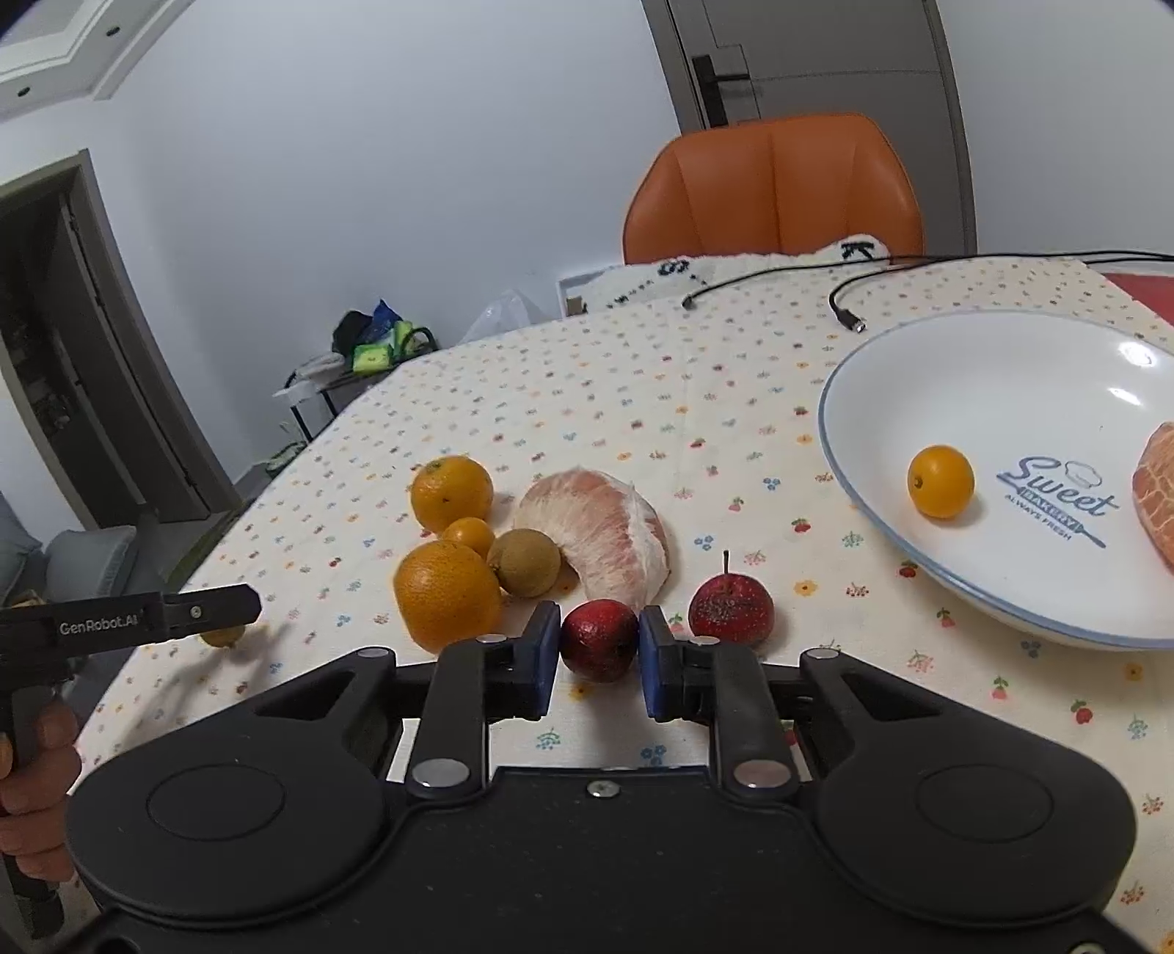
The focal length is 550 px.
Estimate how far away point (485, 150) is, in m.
1.470
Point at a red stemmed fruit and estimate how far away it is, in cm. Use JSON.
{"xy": [731, 607], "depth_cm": 15.4}
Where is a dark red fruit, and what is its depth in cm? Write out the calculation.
Position in the image: (599, 639)
Edge pixels: (599, 599), (599, 682)
Apparent size = 682 - 599 = 83 px
True size ≈ 2.1 cm
Distance from the camera = focal length · true size / apparent size = 550 · 2.1 / 83 = 13.9 cm
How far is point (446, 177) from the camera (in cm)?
153.5
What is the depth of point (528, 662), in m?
0.100
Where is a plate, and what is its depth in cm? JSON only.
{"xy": [1028, 368], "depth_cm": 20.2}
